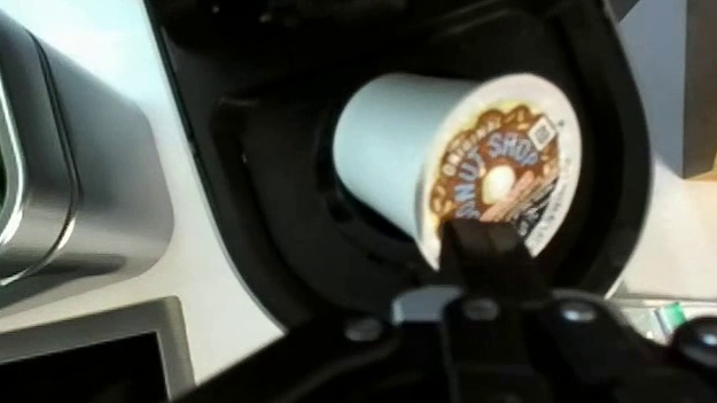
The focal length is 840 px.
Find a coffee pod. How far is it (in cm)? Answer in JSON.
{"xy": [454, 147], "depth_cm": 18.2}
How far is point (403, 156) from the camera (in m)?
0.187
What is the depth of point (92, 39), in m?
0.543
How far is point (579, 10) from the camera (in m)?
0.228
